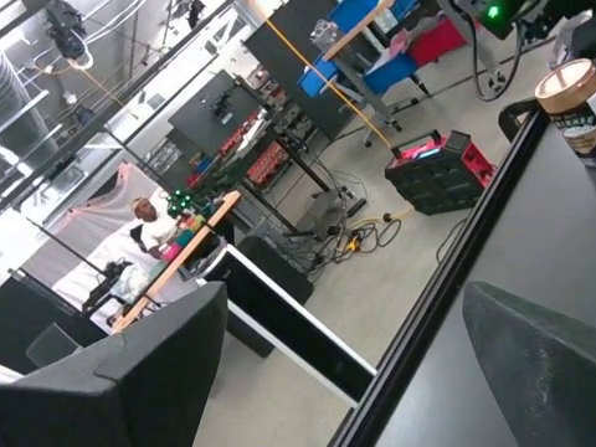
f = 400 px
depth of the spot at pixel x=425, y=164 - 2.0 meters
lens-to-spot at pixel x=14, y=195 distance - 3.5 meters
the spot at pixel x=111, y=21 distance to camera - 4.0 meters
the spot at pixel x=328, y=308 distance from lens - 2.5 meters
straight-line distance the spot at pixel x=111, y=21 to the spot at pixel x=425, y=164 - 3.6 meters
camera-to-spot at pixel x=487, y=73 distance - 3.1 meters
